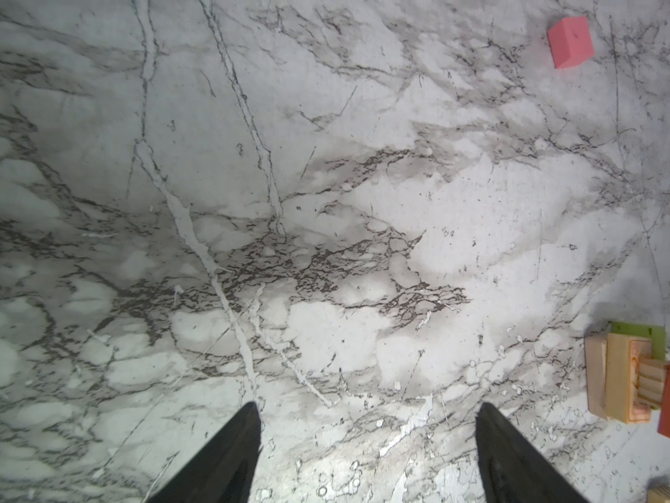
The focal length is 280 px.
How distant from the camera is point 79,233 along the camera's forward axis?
0.497ft

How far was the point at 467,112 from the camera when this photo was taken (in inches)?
7.92

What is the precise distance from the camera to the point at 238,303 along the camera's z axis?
16.3cm

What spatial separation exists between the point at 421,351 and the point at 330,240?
0.092m

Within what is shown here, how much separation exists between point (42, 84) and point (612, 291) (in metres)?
0.405

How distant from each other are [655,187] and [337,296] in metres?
0.329

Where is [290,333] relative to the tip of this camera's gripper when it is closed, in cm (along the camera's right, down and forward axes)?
(-3.5, -0.8, 7.5)

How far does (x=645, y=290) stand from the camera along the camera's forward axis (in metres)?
0.231

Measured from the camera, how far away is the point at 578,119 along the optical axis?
0.738 ft

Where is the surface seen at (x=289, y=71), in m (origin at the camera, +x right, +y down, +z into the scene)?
(-0.026, -0.101, 0.176)

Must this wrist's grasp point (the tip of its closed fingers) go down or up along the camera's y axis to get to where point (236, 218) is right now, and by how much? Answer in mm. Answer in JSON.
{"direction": "up", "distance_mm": 70}

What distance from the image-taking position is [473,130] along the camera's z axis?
20.2cm

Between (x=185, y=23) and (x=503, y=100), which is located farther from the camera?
(x=503, y=100)

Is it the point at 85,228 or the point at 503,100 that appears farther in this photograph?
the point at 503,100

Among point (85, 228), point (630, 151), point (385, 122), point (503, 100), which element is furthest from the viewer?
point (630, 151)

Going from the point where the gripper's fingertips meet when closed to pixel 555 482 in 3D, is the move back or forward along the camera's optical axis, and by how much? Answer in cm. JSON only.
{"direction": "back", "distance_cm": 4.3}

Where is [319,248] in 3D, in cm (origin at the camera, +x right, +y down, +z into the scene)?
(-0.8, -0.1, 17.4)

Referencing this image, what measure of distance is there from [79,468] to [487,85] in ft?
1.068

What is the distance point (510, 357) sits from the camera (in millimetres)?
196

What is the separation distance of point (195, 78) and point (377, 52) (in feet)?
0.371

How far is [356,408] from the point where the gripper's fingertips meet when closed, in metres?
0.088

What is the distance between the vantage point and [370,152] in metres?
0.184

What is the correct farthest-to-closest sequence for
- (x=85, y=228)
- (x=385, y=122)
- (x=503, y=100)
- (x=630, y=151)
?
(x=630, y=151), (x=503, y=100), (x=385, y=122), (x=85, y=228)

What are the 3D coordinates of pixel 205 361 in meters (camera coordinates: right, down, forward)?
(-0.068, 0.056, 0.158)

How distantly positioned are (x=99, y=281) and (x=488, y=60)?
0.935ft

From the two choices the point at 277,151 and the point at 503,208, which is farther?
the point at 503,208

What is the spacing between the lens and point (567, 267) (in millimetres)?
213
